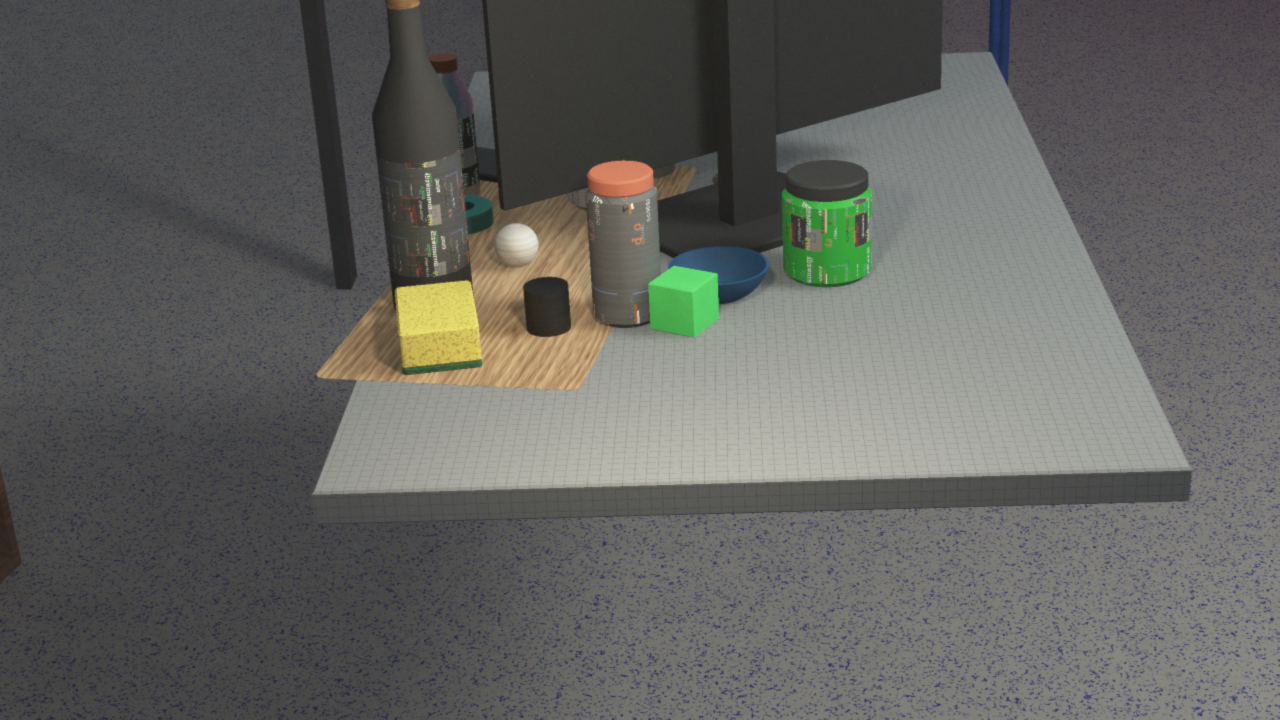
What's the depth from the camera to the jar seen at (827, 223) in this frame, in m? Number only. 1.74
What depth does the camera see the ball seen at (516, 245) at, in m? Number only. 1.83
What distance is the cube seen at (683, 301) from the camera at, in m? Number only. 1.68
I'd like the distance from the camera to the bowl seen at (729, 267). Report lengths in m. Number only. 1.80
